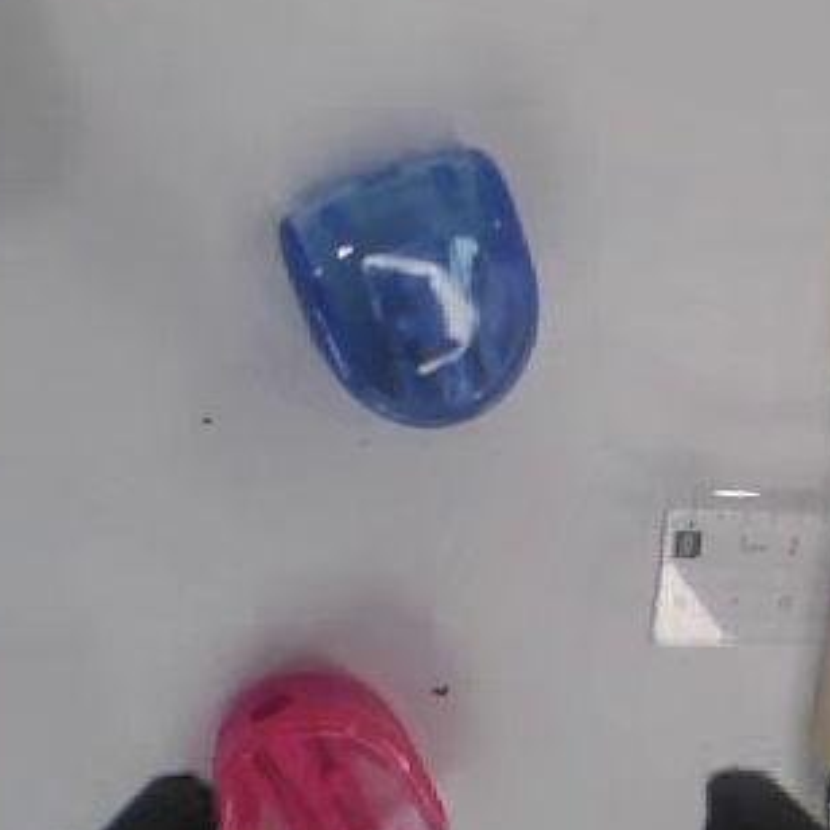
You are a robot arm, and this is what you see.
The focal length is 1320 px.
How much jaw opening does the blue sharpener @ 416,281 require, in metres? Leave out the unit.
0.04

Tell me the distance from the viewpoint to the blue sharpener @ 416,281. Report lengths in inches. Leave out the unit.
8

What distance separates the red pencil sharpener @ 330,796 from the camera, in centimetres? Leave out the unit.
23

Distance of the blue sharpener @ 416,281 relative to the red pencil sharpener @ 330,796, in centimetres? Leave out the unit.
9

